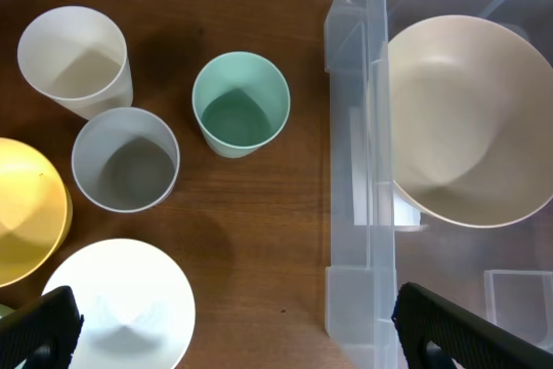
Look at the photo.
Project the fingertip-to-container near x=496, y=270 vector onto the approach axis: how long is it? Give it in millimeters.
202
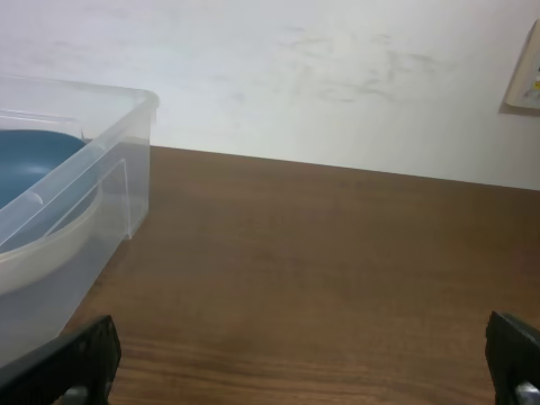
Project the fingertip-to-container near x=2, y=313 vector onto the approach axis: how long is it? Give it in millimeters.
86
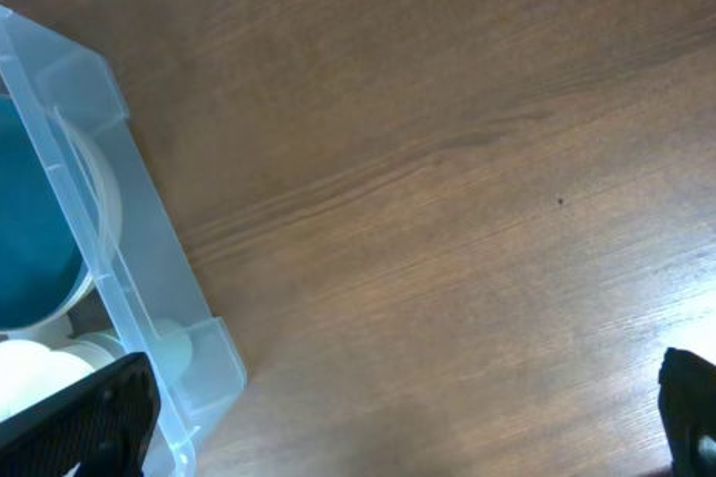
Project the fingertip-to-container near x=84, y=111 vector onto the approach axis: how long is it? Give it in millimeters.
336
